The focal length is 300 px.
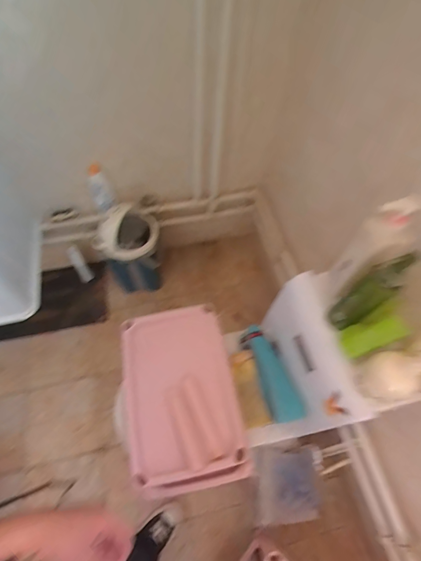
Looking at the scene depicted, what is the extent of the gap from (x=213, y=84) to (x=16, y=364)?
4.394 feet

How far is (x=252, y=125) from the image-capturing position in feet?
3.60

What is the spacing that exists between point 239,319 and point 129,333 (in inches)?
25.80

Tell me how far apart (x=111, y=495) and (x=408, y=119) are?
1450 mm

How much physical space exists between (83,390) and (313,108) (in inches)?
54.39

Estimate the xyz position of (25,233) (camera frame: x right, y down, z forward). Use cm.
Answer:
(-68.2, -17.4, 112.1)

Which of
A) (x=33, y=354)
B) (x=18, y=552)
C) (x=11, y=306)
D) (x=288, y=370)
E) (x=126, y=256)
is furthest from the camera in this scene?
(x=33, y=354)

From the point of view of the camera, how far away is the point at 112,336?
4.581 feet

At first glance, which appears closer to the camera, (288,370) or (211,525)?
(288,370)

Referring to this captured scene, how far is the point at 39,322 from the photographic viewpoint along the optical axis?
1490 mm

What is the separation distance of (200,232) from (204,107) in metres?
0.63

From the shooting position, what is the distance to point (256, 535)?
1019 mm

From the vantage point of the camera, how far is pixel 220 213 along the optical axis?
4.848 feet

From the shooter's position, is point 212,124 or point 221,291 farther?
point 221,291

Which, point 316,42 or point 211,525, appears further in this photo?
point 211,525

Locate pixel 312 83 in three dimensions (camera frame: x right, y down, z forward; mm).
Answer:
(332, -642, 994)

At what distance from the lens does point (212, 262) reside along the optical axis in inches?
61.24

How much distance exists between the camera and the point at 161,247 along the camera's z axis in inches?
55.89

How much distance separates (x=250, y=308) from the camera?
1448 mm

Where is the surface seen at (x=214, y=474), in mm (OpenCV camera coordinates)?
(10, 471, 740)

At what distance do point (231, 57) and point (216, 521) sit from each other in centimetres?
150.7

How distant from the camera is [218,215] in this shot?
1488 millimetres

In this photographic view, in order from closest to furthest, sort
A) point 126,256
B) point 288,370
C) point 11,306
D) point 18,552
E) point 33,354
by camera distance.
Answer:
point 18,552, point 288,370, point 11,306, point 126,256, point 33,354
